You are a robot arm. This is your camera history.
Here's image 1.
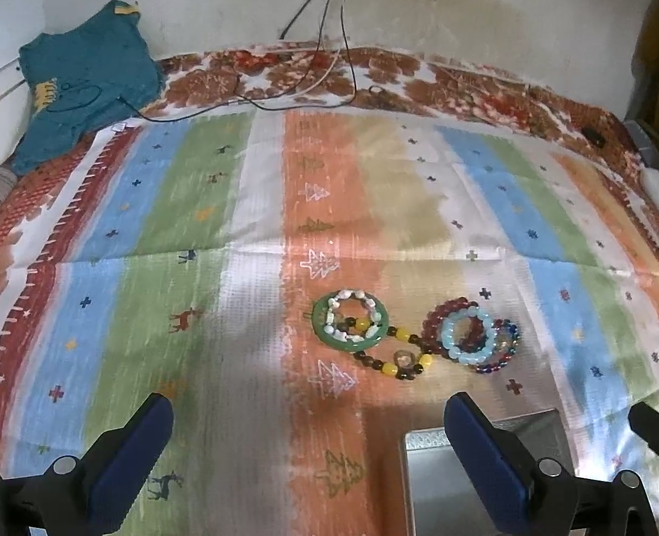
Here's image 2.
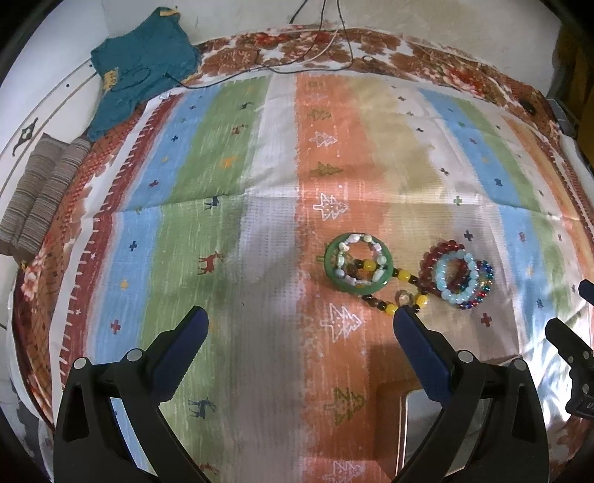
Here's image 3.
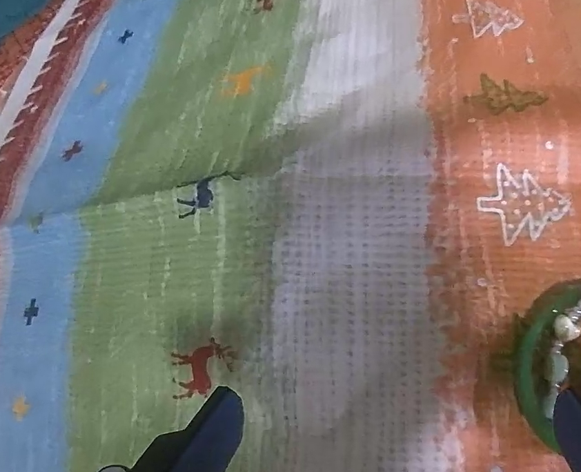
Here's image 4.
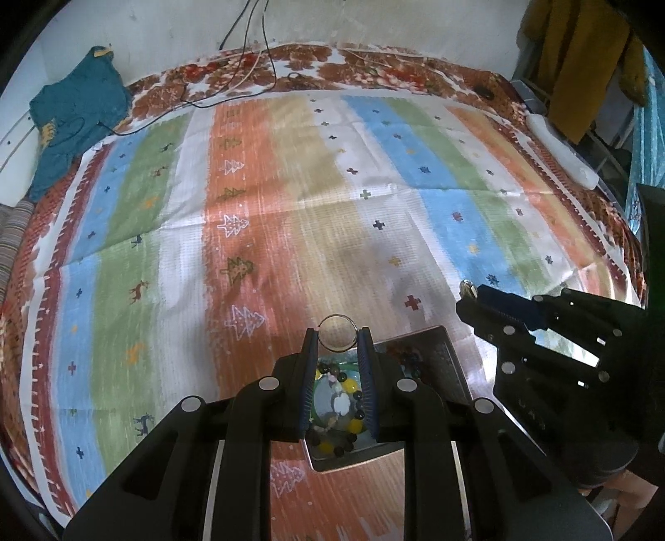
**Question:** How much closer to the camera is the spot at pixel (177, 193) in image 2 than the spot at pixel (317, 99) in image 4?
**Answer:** 233 mm

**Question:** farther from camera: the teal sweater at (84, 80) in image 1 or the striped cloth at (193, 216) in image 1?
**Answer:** the teal sweater

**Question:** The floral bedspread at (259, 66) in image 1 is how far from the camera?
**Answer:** ~768 mm

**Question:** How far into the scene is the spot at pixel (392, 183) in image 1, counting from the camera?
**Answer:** ~489 mm

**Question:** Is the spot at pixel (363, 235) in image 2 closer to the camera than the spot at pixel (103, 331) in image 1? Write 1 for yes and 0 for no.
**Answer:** 1

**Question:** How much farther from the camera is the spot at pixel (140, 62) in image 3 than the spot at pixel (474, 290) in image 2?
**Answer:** 71 mm

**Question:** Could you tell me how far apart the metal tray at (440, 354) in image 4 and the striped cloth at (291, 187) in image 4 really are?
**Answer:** ~297 mm

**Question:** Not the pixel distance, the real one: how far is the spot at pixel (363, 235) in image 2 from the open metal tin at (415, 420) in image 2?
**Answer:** ~192 mm

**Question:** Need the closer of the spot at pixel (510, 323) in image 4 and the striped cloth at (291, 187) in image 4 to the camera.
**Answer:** the spot at pixel (510, 323) in image 4

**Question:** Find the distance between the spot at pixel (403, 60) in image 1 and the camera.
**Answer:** ~815 mm

